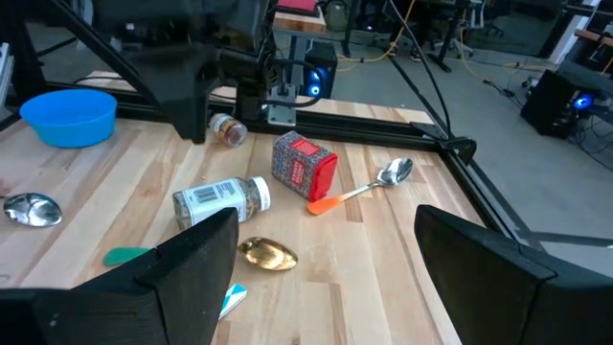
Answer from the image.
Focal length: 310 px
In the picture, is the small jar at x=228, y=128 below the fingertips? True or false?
False

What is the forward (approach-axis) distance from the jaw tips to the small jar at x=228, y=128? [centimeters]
39.8 cm

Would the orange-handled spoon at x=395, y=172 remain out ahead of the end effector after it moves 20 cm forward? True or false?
True

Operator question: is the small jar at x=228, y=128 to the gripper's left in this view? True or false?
True

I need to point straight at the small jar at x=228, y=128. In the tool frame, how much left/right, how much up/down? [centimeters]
13.5 cm to the left / 5.7 cm down

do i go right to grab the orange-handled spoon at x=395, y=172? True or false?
True

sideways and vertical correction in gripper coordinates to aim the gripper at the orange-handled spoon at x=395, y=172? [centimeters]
12.8 cm to the right / 11.7 cm down

